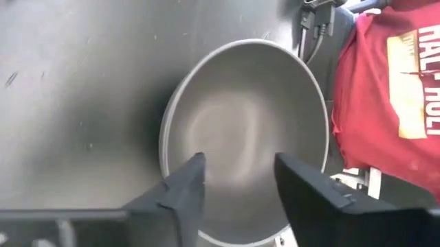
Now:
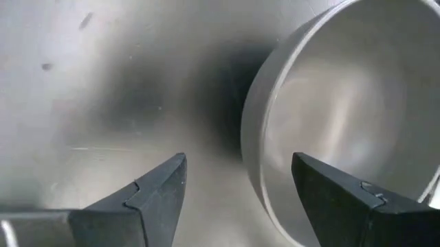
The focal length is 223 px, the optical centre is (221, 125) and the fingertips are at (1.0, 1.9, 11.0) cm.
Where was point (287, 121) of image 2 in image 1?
[211, 139]
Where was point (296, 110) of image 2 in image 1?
[218, 130]
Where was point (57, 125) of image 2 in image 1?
out of view
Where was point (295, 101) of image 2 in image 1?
[214, 121]
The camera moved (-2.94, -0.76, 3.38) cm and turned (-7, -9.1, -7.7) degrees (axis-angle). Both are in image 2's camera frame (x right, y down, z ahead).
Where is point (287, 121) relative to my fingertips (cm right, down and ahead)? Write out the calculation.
Match in image 1: (211, 139)
Lens distortion: small
Corrected for the turn = (211, 139) rotated by (7, 9.1, 7.7) degrees = (247, 113)
Parallax in x = 247 - 287 = -40 px
Pixels from centre = 247 - 221 = 26 px
Depth = (focal length × move right - pixels from centre × move ahead) / parallax = (223 × (-2.94) - 26 × 3.38) / (-40) = (-655.62 - 87.88) / (-40) = -743.5 / (-40) = 18.6 cm
Right of the camera = (x - centre x) × depth / focal length = (287 - 221) × 18.6 / 223 = 5.5 cm
Down from the camera = (y - centre y) × depth / focal length = (121 - 125) × 18.6 / 223 = -0.3 cm
From the fingertips = (right, down, depth) - fingertips = (5.5, -0.3, 18.6) - (1.0, 1.9, 11.0) = (4.5, -2.2, 7.6) cm
Would closing now pinch that exact spot? no
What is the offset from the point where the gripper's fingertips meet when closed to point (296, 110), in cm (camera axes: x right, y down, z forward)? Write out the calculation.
Match in image 1: (218, 130)
Lens distortion: small
Corrected for the turn = (218, 130) rotated by (7, 9.1, 7.7) degrees = (255, 105)
Parallax in x = 255 - 296 = -41 px
Pixels from centre = 255 - 221 = 34 px
Depth = (focal length × move right - pixels from centre × move ahead) / parallax = (223 × (-2.94) - 34 × 3.38) / (-41) = (-655.62 - 114.92) / (-41) = -770.54 / (-41) = 18.8 cm
Right of the camera = (x - centre x) × depth / focal length = (296 - 221) × 18.8 / 223 = 6.3 cm
Down from the camera = (y - centre y) × depth / focal length = (110 - 125) × 18.8 / 223 = -1.3 cm
From the fingertips = (right, down, depth) - fingertips = (6.3, -1.3, 18.8) - (1.0, 1.9, 11.0) = (5.3, -3.2, 7.8) cm
Would closing now pinch that exact spot? no
